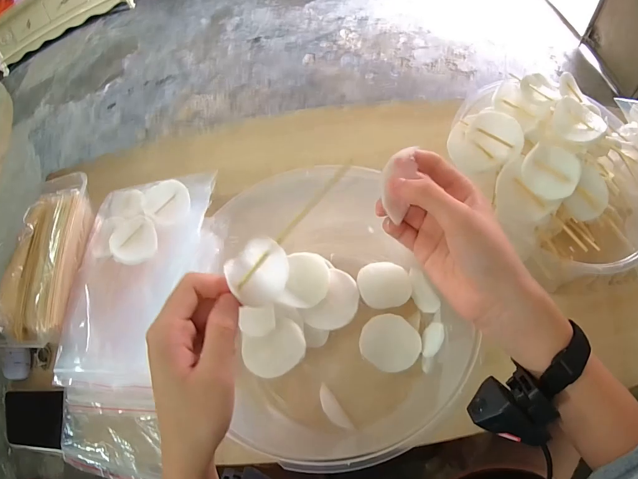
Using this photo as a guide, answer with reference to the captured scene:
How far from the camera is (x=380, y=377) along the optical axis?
33.2 centimetres

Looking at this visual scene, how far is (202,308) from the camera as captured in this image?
23.0 cm

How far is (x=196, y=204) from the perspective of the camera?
1.344ft

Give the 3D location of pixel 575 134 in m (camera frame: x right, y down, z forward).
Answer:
(0.222, -0.102, 0.278)

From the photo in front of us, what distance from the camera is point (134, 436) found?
318 mm

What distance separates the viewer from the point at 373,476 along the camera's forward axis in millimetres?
833

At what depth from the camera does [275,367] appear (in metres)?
0.34

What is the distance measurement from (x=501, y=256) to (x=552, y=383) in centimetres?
10.0

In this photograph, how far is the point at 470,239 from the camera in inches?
8.56

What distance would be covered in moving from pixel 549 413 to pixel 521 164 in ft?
0.65

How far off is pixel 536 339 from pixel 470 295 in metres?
0.06

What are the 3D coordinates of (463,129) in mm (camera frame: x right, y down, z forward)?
(118, -96, 300)

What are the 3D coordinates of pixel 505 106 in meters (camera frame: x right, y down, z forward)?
(0.166, -0.129, 0.312)

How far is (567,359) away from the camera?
21.4 centimetres

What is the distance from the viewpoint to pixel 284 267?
0.755 feet
